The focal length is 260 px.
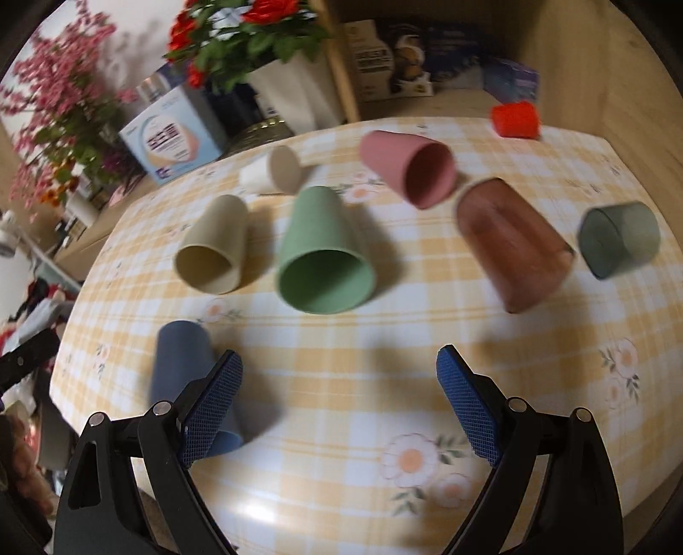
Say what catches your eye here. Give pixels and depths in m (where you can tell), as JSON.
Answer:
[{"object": "brown cup", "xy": [510, 243], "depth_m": 0.149}, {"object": "green cup", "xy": [324, 252]}, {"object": "blue cup", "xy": [184, 376], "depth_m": 0.161}, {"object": "grey cup", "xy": [618, 238]}, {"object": "white cup", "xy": [270, 172], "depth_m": 0.290}, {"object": "pink cup", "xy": [406, 170]}]

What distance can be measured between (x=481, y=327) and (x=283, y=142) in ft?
1.489

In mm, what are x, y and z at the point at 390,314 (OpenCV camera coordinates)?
(42, 25, 206)

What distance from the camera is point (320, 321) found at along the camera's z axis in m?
0.219

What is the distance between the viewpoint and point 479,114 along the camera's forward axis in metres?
0.405

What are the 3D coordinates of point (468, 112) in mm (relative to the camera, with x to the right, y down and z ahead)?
(272, -356, 416)

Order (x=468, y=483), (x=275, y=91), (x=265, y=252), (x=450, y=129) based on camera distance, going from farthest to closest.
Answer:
(x=275, y=91)
(x=450, y=129)
(x=265, y=252)
(x=468, y=483)

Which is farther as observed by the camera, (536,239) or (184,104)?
(184,104)

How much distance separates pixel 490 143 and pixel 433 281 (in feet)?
0.890

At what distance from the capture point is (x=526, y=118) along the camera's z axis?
261mm

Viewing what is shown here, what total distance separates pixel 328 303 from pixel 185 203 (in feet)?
1.265

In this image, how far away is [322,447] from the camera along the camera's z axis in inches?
6.37

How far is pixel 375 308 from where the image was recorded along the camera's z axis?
21.2 centimetres

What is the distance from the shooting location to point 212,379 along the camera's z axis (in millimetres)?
85

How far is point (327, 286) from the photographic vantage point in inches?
9.01

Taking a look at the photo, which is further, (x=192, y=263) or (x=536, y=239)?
(x=192, y=263)

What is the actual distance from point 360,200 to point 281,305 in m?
0.148

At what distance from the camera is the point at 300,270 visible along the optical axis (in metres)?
0.225
